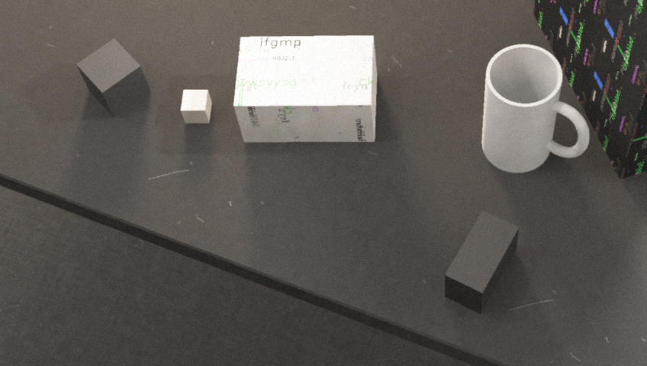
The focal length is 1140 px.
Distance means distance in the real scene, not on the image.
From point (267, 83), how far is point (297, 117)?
4.2 cm

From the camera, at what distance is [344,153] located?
1.098 meters

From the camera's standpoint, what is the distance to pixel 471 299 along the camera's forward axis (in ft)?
3.241

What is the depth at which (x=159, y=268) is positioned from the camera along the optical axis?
1.817m

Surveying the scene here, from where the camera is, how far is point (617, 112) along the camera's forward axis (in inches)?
39.62

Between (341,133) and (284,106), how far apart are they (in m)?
0.069

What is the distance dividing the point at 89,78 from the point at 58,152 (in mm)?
81

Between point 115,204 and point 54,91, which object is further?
point 54,91

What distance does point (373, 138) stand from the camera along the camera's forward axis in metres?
1.095

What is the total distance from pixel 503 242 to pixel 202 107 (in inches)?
12.84

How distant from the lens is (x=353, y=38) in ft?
3.548

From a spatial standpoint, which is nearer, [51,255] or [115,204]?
[115,204]

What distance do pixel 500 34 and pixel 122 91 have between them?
0.382 metres

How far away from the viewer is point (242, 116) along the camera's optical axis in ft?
3.518

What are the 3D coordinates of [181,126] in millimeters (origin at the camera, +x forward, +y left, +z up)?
(1130, 141, 56)

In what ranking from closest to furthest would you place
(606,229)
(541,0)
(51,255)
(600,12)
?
(600,12)
(606,229)
(541,0)
(51,255)

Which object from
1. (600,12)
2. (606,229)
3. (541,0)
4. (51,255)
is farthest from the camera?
(51,255)

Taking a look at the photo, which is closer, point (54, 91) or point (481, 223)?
point (481, 223)

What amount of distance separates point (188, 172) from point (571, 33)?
1.271 feet

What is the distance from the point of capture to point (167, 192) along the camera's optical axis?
1.095 metres

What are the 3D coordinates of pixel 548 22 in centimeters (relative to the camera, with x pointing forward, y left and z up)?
(111.7, -22.1, 15.8)

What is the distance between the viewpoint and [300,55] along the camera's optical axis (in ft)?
3.535

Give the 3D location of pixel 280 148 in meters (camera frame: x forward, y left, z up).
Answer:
(1.108, 0.042, 0.034)
